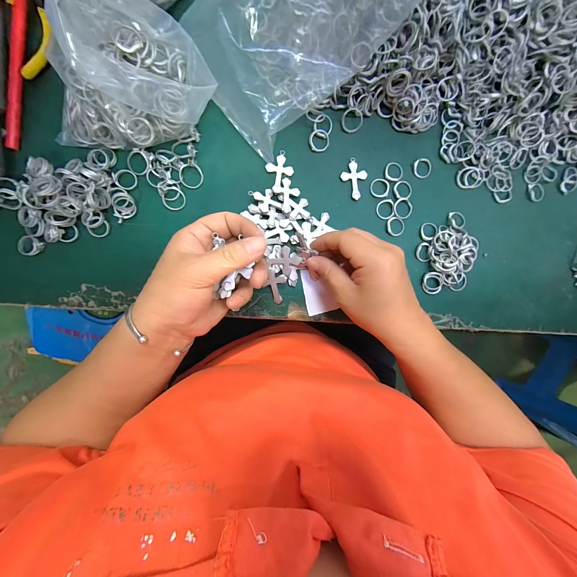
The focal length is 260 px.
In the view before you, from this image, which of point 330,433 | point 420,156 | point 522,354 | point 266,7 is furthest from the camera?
point 522,354

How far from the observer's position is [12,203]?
0.25 metres

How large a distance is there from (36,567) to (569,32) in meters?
0.54

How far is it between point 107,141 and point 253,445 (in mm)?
300

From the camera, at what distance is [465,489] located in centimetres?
16.2

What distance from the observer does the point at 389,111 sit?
279 millimetres

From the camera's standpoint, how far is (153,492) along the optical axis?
13.2 centimetres

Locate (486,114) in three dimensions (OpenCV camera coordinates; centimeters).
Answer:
(22.2, -19.5, 28.7)

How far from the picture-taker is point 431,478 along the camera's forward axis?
16.7 cm

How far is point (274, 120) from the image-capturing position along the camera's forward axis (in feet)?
0.79

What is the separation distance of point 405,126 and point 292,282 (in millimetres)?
212

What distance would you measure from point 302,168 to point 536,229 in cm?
29.5

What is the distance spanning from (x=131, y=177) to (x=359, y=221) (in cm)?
24.2

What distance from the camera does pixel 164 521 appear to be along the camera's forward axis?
125mm

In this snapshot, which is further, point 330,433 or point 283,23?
point 283,23

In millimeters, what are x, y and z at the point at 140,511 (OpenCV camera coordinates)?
(-73, 109, 126)

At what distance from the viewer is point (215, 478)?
0.15 metres

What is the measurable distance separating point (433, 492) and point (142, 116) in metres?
0.36

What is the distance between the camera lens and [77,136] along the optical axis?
0.793 feet

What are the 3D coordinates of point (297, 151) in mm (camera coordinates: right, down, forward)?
(10, -147, 274)

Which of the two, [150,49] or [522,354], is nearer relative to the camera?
[150,49]

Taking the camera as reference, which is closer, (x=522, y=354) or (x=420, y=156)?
(x=420, y=156)

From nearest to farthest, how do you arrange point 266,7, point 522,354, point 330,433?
point 330,433, point 266,7, point 522,354
